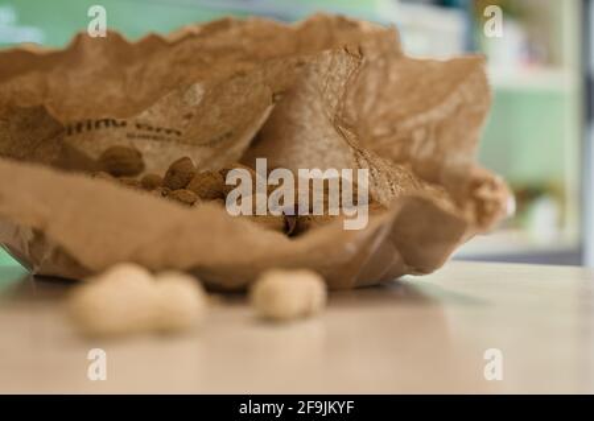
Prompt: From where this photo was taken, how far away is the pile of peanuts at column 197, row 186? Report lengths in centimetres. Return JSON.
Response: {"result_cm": 53.8}

